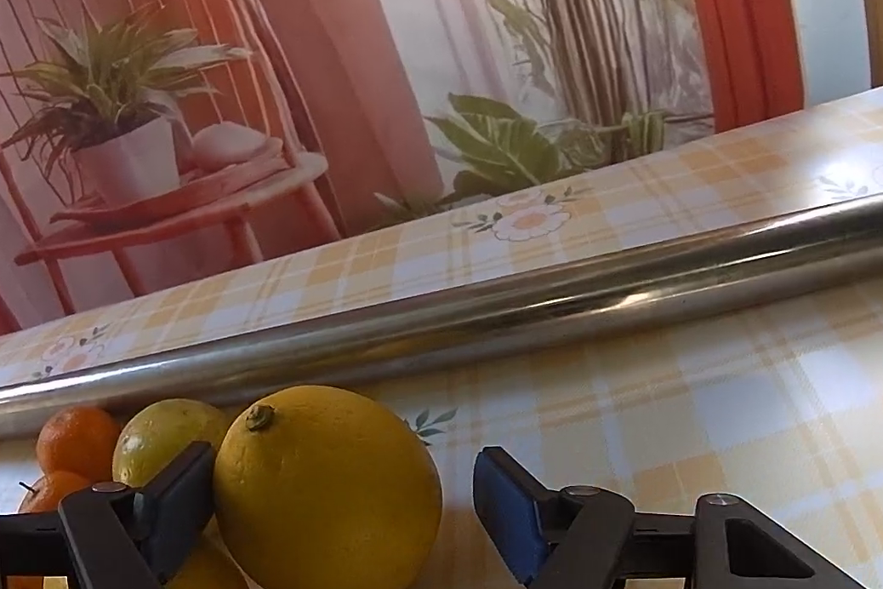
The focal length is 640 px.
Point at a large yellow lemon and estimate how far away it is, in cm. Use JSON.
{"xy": [327, 494], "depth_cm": 11.8}
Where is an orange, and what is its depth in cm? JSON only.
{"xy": [78, 439], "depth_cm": 23.4}
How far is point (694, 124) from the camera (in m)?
0.517
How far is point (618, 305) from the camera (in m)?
0.197
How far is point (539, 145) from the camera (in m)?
0.584
